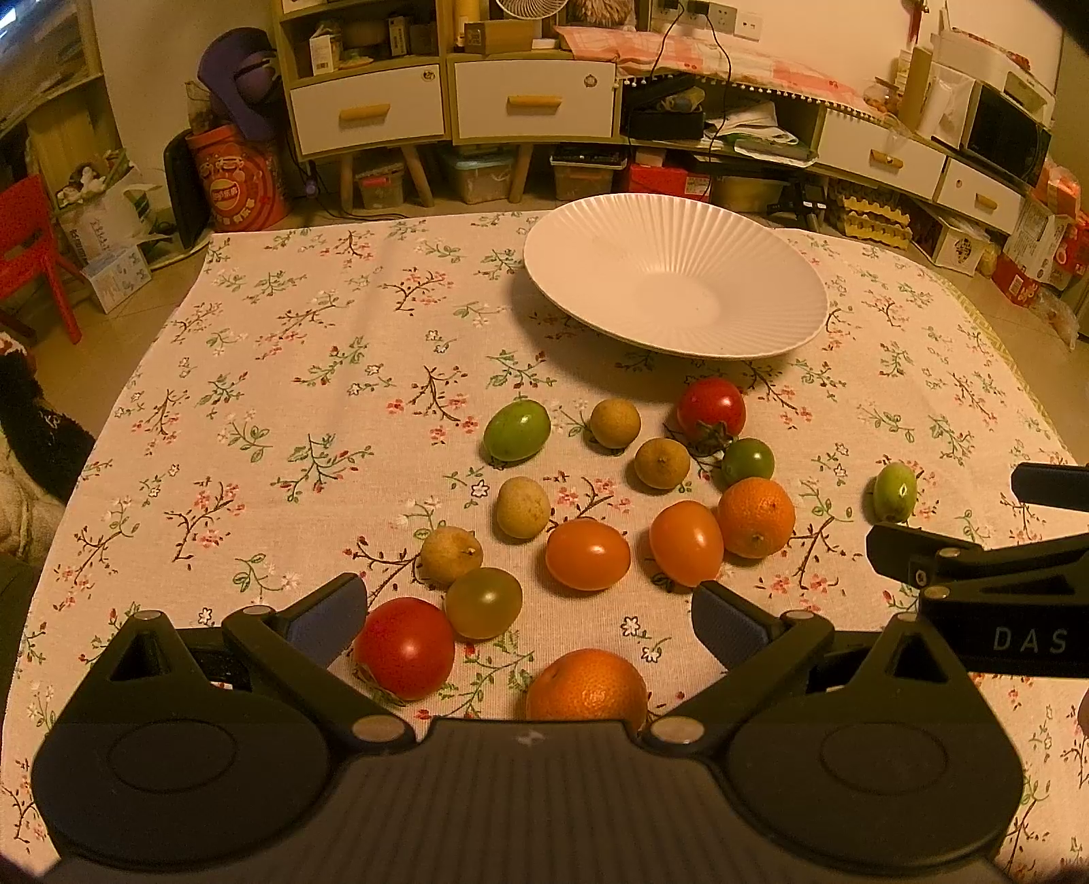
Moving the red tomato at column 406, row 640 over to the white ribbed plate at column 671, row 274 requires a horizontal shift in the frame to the right.
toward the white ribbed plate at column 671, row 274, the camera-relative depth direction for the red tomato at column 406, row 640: farther
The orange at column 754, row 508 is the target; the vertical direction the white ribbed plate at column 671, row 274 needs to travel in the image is down.
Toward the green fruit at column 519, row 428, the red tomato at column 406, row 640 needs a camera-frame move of 40 mm to the right, 83 mm up and 75 mm forward.
